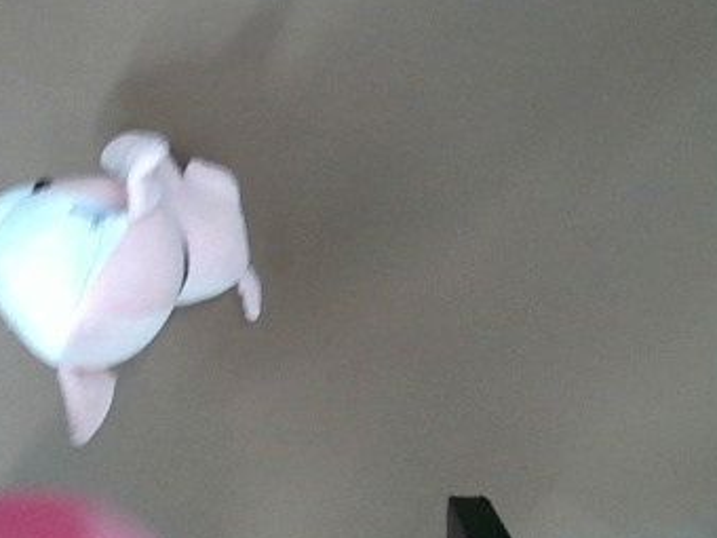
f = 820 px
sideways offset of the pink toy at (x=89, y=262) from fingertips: 7.1 centimetres left
